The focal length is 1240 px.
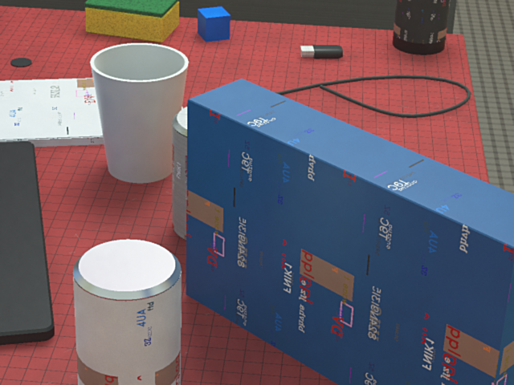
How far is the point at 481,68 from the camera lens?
325.0cm

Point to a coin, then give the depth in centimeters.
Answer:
(21, 62), 141.5 centimeters

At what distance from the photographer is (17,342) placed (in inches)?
37.38

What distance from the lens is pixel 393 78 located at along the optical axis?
1.415 meters

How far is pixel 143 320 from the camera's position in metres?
0.833

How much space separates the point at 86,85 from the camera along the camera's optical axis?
134.9 centimetres

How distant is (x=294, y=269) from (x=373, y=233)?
9.1 cm

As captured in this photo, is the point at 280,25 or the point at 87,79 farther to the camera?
the point at 280,25

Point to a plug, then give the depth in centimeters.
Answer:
(322, 51), 145.2 centimeters

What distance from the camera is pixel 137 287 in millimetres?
828

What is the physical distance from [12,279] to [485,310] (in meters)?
0.406

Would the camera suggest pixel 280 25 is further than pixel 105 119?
Yes

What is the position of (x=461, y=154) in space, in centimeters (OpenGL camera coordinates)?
(20.7, 3.9, -125.7)

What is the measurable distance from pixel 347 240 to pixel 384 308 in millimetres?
54

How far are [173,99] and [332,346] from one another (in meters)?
0.335

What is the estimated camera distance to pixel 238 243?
0.946 metres

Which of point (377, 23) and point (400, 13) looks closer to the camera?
point (400, 13)

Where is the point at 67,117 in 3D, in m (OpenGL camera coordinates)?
(-0.196, 0.077, -1.278)

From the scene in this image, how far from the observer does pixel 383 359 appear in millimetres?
876
